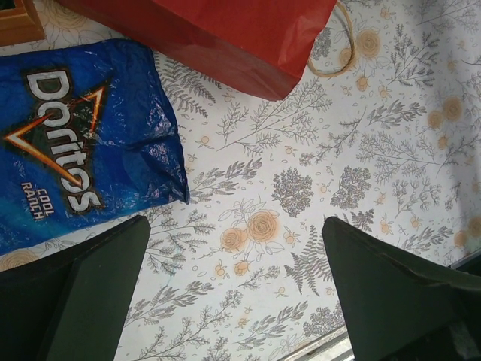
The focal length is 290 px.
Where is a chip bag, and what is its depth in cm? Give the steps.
Pixel: (91, 148)
Endpoints: (66, 49), (94, 223)
Size in pixels = √((94 - 66)² + (223 - 49)²) = 176 px
Actual size ≈ 16.9 cm
Distance from the camera = focal length · actual size / size in pixels = 290 · 16.9 / 176 = 27.8 cm
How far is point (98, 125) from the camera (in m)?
0.282
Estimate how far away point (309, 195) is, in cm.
38.5
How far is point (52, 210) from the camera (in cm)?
27.2
